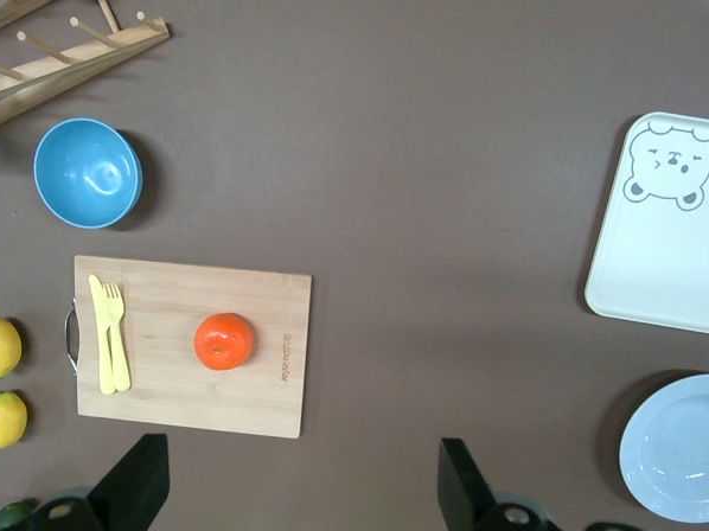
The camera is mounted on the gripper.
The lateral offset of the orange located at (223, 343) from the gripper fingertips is 0.130 m left.
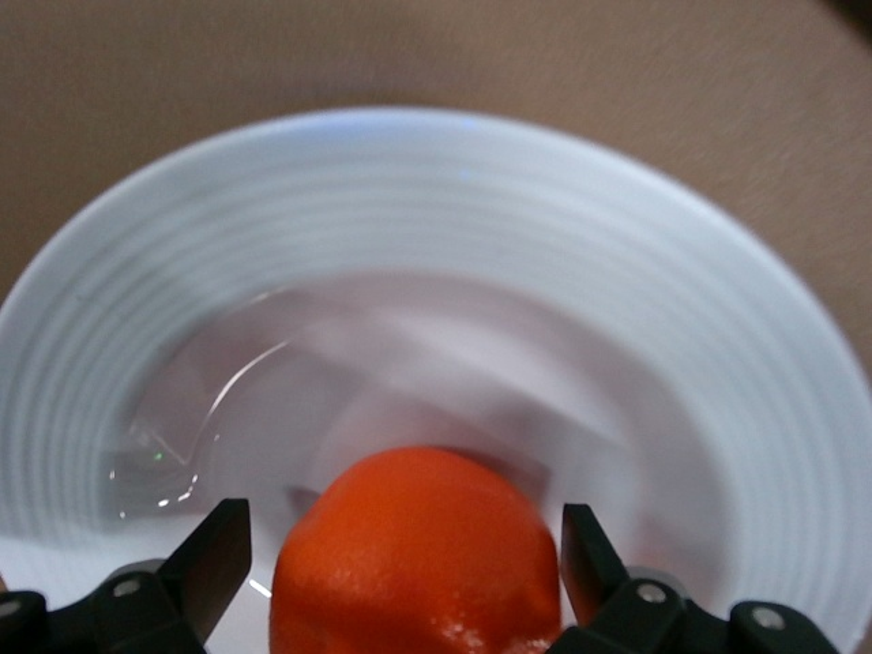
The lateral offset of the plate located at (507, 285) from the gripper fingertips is 0.026 m right.
